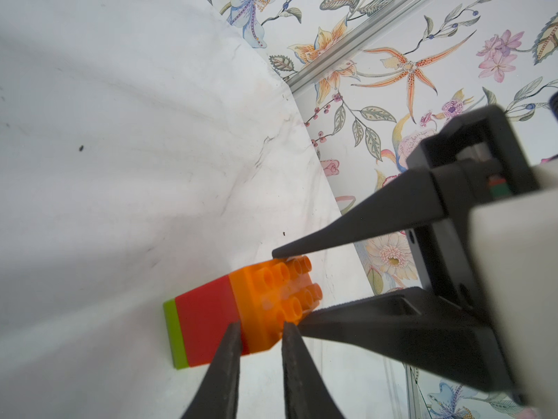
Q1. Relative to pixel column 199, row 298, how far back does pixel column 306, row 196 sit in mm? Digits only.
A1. 294

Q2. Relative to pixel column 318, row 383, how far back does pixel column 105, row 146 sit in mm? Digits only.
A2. 56

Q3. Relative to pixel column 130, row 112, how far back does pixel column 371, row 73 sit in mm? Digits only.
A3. 482

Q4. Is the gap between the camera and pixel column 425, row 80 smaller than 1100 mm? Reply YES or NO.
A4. YES

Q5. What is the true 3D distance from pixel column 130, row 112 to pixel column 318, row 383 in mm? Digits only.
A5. 170

